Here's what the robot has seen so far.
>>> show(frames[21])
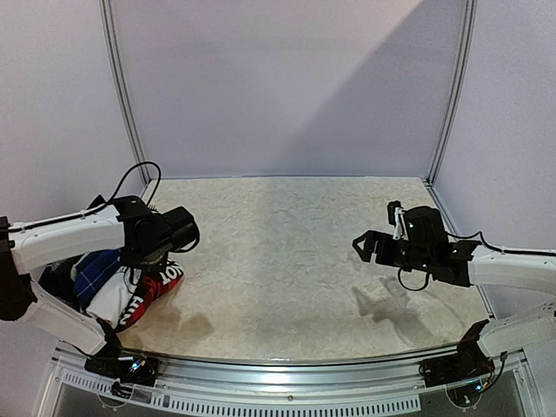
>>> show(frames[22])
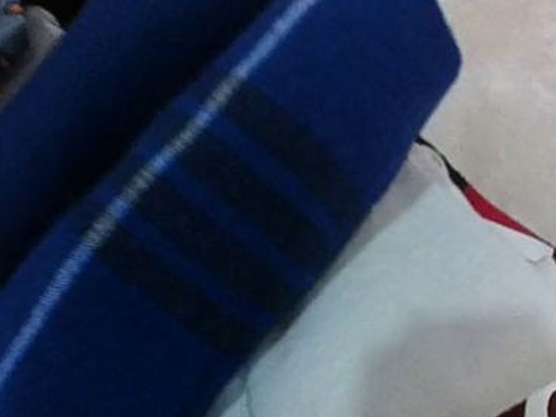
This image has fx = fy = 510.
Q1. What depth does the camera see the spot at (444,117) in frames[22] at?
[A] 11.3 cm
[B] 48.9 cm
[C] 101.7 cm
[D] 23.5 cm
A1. D

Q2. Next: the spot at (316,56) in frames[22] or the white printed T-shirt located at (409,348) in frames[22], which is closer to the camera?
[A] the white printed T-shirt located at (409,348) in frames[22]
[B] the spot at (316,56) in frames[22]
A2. B

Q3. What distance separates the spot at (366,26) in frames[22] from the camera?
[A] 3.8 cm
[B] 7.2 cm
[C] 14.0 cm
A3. B

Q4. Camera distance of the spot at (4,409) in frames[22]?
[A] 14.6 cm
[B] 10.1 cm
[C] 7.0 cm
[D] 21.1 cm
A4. C

